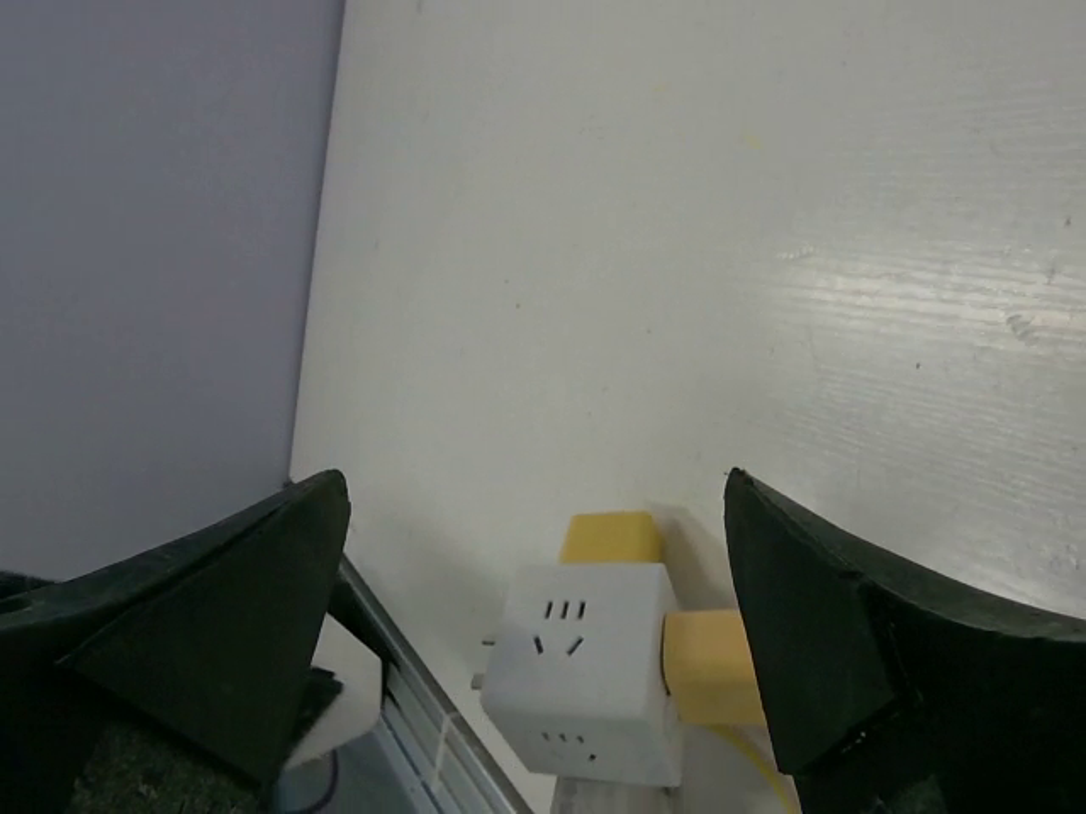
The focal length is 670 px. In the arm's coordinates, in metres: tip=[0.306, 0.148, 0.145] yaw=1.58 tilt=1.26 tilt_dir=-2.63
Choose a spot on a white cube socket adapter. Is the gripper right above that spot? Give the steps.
White cube socket adapter: at (574, 694)
Going straight down, the gripper lands at: (882, 483)
Gap right in the picture: about -0.055 m
Gap up in the picture: about -0.068 m
Picture right, in the arm's axes = (cos(yaw), sin(yaw)) = (cos(1.58), sin(1.58)) = (-0.009, 1.000)
Picture up, in the arm's axes = (-sin(yaw), cos(yaw)) = (-1.000, -0.009)
Move = gap right * picture right + gap up * picture up = -0.055 * (-0.009, 1.000) + (-0.068) * (-1.000, -0.009) = (0.068, -0.054) m
New position = tip + move = (0.306, 0.148) + (0.068, -0.054) = (0.374, 0.094) m
Length of the move = sqrt(0.068^2 + (-0.054)^2) = 0.087 m
Lined up (within 0.02 m)? 0.087 >= 0.02, so no
